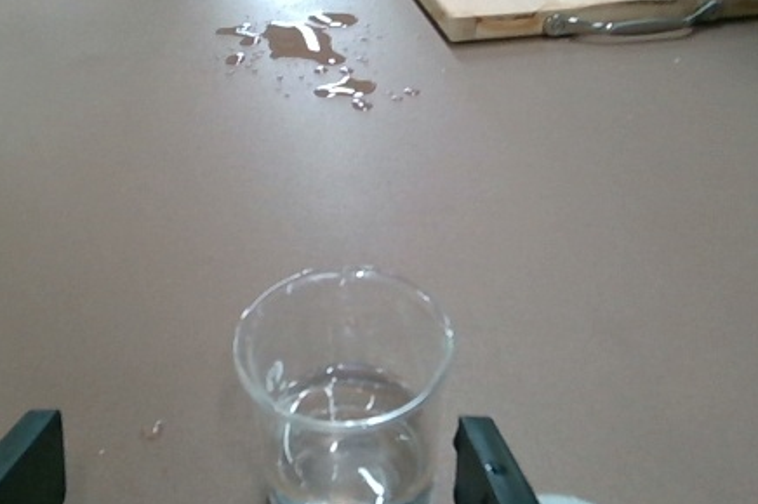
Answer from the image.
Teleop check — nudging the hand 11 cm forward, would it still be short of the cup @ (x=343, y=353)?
No.
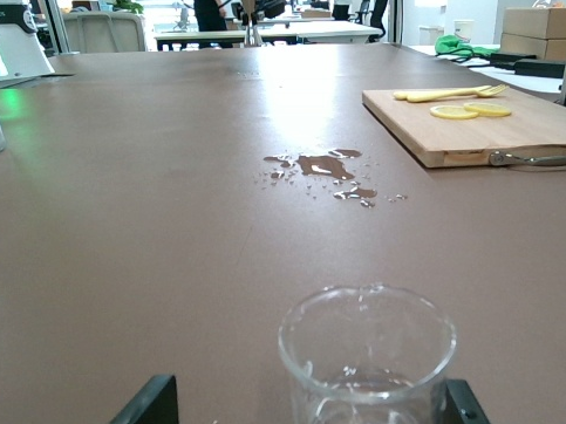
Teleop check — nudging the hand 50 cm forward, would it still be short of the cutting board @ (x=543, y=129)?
No.
